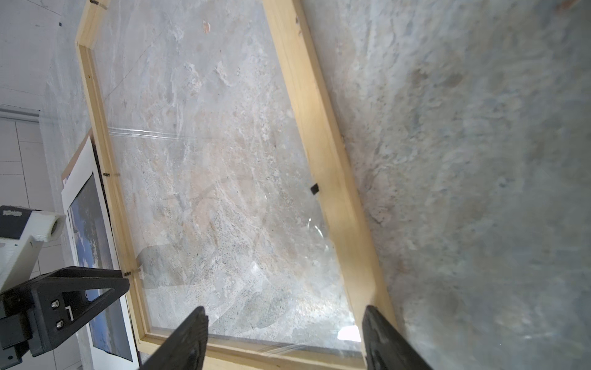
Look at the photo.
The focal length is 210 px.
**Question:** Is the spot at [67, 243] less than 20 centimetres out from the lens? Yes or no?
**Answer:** No

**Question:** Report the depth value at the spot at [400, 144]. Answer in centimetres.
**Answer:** About 10.1 centimetres

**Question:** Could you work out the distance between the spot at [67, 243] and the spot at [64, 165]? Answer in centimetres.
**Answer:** About 20.4 centimetres

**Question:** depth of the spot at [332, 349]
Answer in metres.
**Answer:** About 0.132 metres

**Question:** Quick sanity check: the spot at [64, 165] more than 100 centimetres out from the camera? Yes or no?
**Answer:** No

